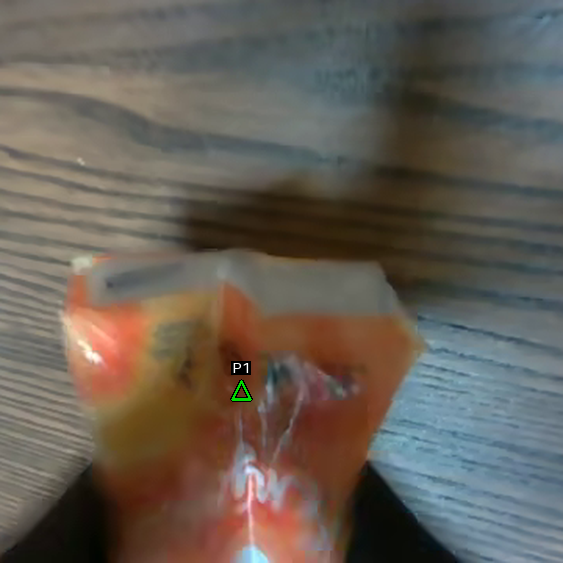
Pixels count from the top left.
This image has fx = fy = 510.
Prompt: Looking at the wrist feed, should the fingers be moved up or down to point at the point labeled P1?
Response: up

